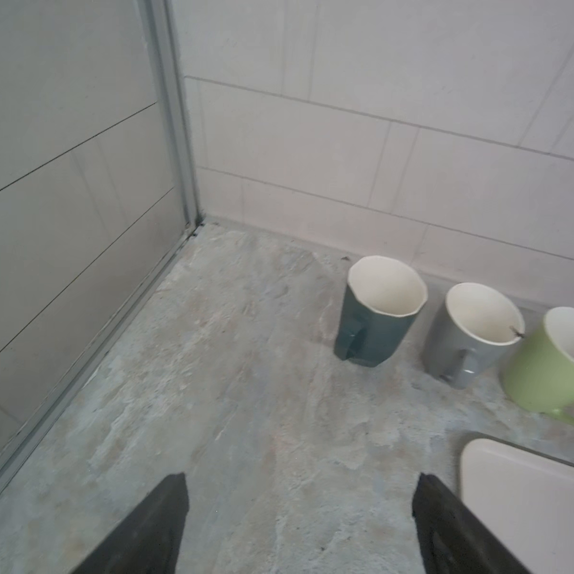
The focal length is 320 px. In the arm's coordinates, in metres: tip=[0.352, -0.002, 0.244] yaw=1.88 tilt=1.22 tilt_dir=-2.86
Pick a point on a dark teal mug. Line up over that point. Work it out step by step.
Dark teal mug: at (368, 337)
Where the gripper would land: below the picture
Gap right in the picture ≈ 0.094 m
Gap up in the picture ≈ 0.187 m
Picture right, in the arm's axes = (cos(yaw), sin(yaw)) = (cos(1.88), sin(1.88)) = (-0.304, 0.953)
Picture up, in the arm's axes = (-sin(yaw), cos(yaw)) = (-0.953, -0.304)
Move = gap right * picture right + gap up * picture up = 0.094 * (-0.304, 0.953) + 0.187 * (-0.953, -0.304) = (-0.207, 0.033) m
New position = tip + move = (0.352, -0.002) + (-0.207, 0.033) = (0.145, 0.031) m
Distance to move = sqrt((-0.207)^2 + 0.033^2) = 0.210 m
Lined up already (within 0.02 m)? 0.210 >= 0.02, so no
